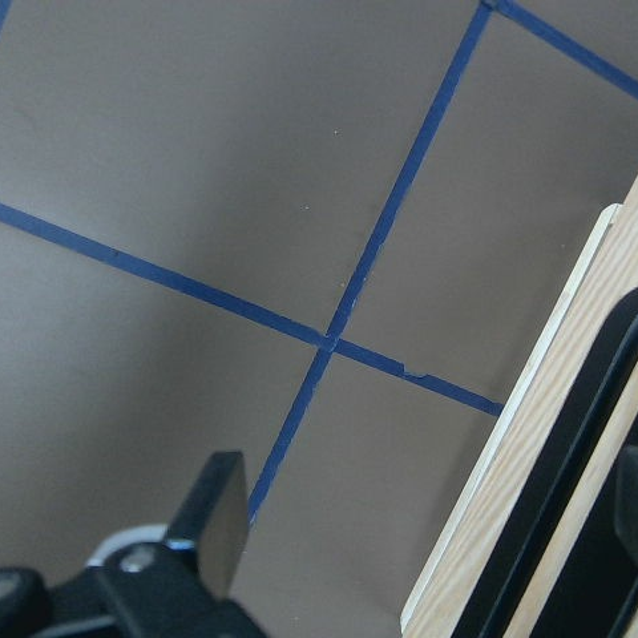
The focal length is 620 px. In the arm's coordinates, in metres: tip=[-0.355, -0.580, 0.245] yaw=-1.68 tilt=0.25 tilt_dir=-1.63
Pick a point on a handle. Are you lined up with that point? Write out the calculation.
Handle: at (588, 439)
Spot straight below the gripper: (318, 307)
Gap right in the picture: about 0.049 m
Gap up in the picture: about -0.001 m
Picture right, in the arm's axes = (cos(yaw), sin(yaw)) = (cos(-1.68), sin(-1.68)) = (-0.109, -0.994)
Picture up, in the arm's axes = (-sin(yaw), cos(yaw)) = (0.994, -0.109)
Move = gap right * picture right + gap up * picture up = 0.049 * (-0.109, -0.994) + (-0.001) * (0.994, -0.109) = (-0.006, -0.049) m
Goal = tip + move = (-0.355, -0.580) + (-0.006, -0.049) = (-0.361, -0.629) m
Length of the move = sqrt((-0.006)^2 + (-0.049)^2) = 0.049 m
Lined up (within 0.02 m)? 0.049 >= 0.02, so no
